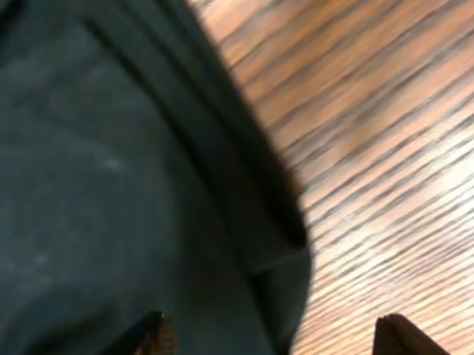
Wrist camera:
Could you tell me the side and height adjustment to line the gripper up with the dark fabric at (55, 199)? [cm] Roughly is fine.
left by 6, up by 1
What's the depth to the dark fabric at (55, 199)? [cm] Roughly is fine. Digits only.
13
